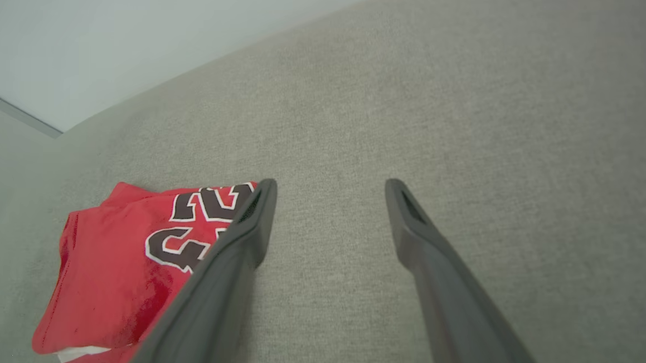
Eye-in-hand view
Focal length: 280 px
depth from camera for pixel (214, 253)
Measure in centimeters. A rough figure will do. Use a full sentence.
Pixel (214, 253) sits 7 centimeters from the camera.
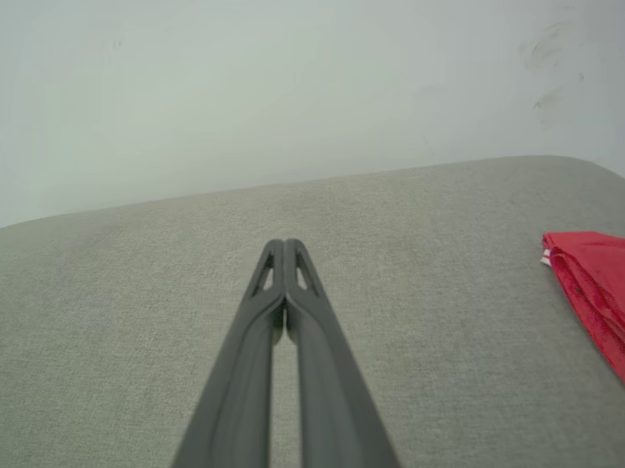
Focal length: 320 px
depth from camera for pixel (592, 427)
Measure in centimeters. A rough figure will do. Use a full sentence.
Pixel (592, 427) sits 19 centimeters from the camera.
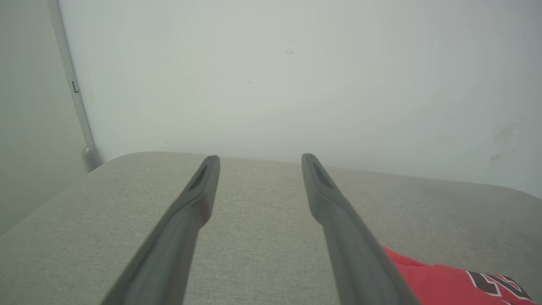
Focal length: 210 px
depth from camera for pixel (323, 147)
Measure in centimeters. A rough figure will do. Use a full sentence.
Pixel (323, 147) sits 68 centimeters from the camera.
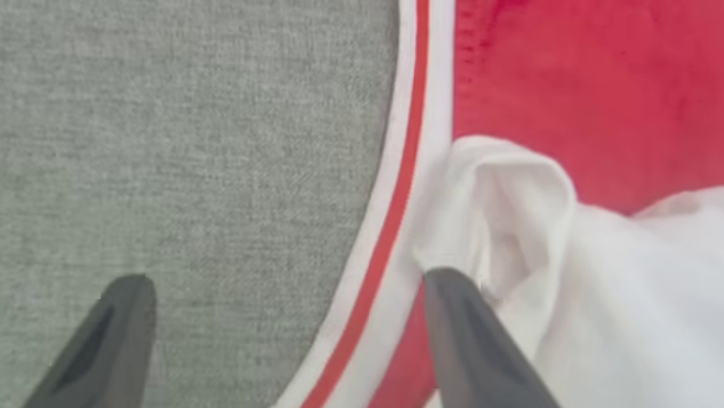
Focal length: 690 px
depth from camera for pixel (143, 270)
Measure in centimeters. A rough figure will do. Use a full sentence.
Pixel (143, 270) sits 14 centimeters from the camera.
